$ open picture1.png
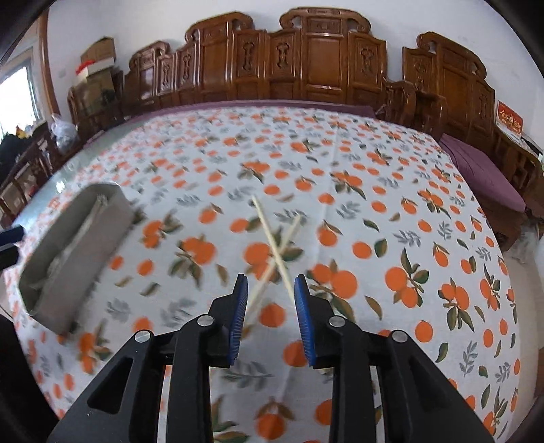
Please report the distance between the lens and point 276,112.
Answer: about 20.2 in
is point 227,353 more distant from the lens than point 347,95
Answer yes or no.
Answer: no
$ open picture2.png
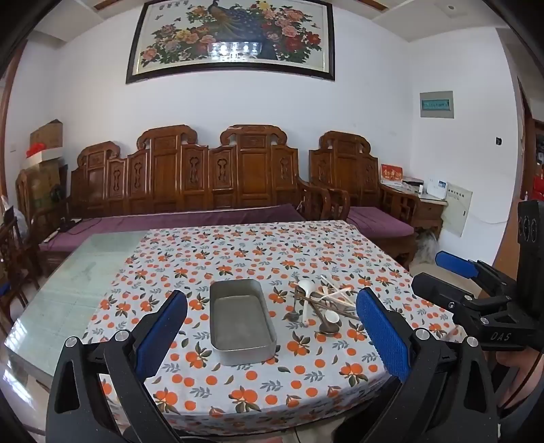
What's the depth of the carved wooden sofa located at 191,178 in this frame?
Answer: about 58.6 in
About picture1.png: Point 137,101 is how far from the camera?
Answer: about 52.8 in
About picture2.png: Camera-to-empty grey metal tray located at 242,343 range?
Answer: about 15.2 in
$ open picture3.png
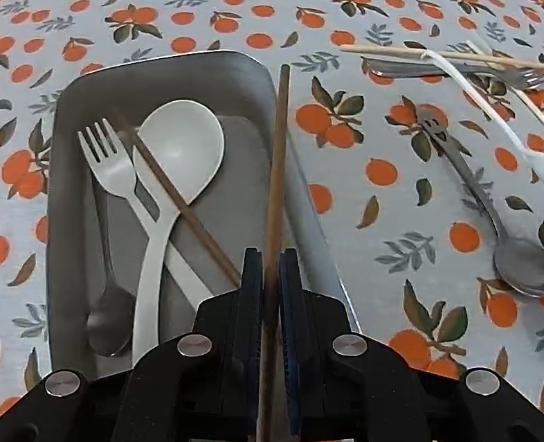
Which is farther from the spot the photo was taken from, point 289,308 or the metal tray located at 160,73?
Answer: the metal tray located at 160,73
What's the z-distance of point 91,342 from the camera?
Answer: about 7.7 in
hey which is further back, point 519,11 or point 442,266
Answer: point 519,11
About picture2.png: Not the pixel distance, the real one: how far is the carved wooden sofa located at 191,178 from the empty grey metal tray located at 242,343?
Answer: about 54.9 in
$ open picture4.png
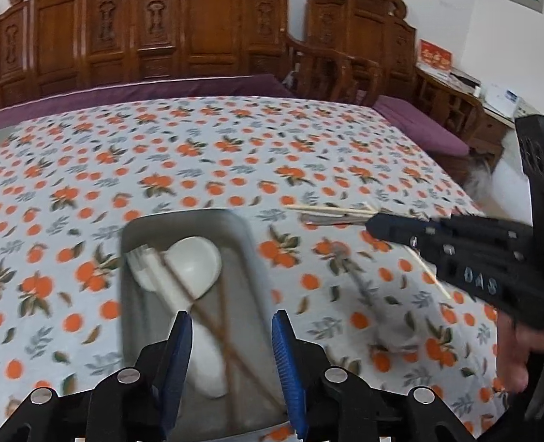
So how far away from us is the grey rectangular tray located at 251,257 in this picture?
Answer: about 12.7 in
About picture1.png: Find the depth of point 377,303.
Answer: about 6.2 in
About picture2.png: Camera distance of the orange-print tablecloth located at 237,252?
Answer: about 29.2 in
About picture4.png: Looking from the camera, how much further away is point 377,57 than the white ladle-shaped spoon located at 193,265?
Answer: about 43.4 in
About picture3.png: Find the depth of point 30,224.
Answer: about 9.2 in
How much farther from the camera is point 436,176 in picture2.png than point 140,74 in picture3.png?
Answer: 51.4 in
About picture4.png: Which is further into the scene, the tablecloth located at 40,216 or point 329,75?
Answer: point 329,75
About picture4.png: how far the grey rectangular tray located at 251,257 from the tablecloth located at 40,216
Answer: about 11.5 in
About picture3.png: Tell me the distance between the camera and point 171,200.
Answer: about 9.0 in
